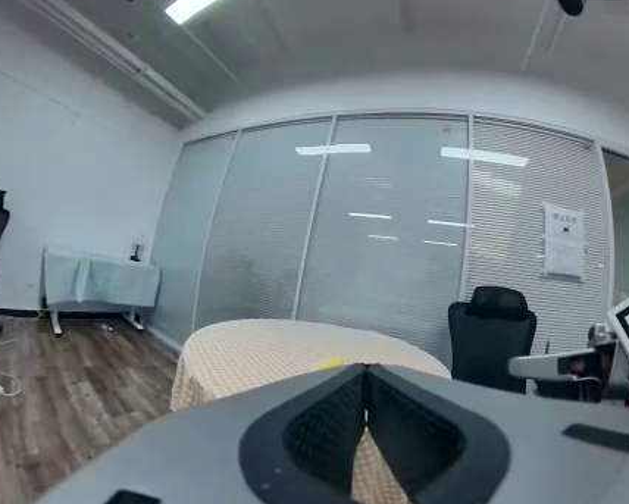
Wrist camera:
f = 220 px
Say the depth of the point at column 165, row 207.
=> About 2545 mm from the camera.
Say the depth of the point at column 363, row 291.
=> About 1399 mm from the camera.
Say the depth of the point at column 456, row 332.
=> About 982 mm from the camera.
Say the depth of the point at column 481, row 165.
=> About 1180 mm from the camera.
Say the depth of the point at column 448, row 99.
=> About 1336 mm from the camera.
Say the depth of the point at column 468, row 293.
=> About 1112 mm from the camera.
